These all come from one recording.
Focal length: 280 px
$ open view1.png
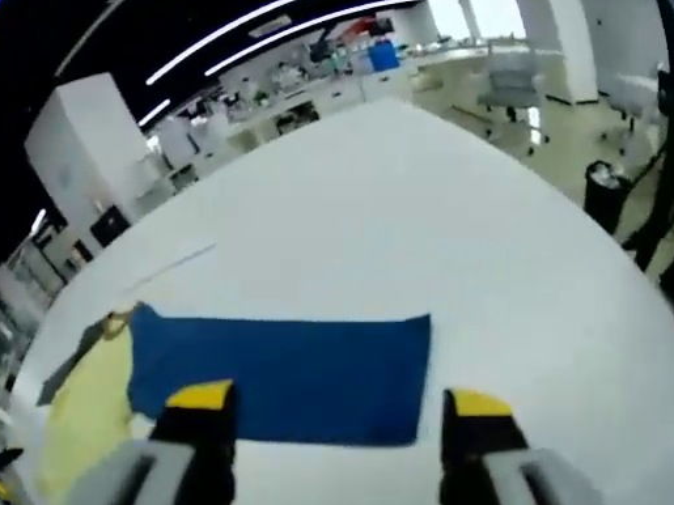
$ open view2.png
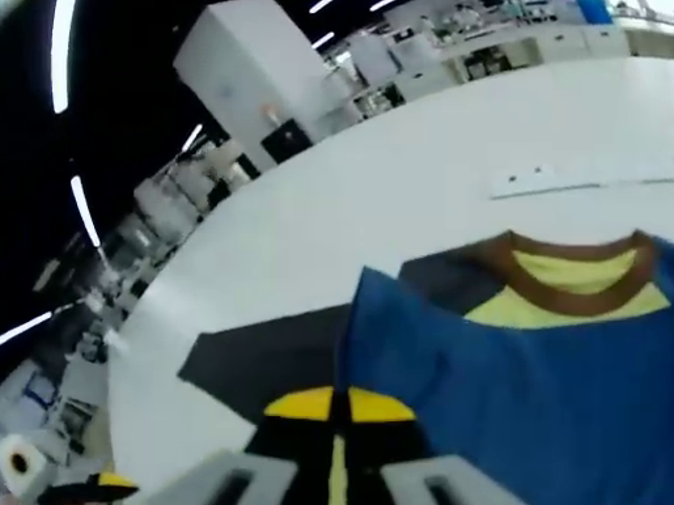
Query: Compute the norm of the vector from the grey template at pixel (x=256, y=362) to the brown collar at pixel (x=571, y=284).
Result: They're about 30.0cm apart.
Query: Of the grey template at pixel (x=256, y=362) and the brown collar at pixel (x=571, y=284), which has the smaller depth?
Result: The nearer one is the brown collar.
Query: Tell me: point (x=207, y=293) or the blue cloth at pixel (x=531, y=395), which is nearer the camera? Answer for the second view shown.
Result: That's the blue cloth at pixel (x=531, y=395).
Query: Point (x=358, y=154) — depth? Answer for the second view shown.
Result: About 62.3cm from the camera.
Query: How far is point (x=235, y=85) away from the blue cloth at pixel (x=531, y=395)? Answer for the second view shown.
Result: Approximately 302.4cm.
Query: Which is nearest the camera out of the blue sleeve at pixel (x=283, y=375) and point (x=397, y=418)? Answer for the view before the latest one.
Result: I'd say point (x=397, y=418).
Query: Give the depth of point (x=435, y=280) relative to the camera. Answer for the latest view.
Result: Close to 21.1cm.
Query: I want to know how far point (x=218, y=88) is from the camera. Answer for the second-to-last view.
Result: Roughly 511.8cm from the viewpoint.
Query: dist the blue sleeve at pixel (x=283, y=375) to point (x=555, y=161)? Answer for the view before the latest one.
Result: About 218.8cm, straight-line.
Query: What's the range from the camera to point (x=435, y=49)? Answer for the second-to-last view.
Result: The camera is 373.1cm from point (x=435, y=49).
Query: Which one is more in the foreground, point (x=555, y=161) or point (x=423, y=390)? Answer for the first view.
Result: Point (x=423, y=390) is the nearer one.
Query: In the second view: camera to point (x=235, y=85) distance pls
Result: The depth is 227.7cm.
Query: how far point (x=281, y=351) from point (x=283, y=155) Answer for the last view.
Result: Around 245.6cm.
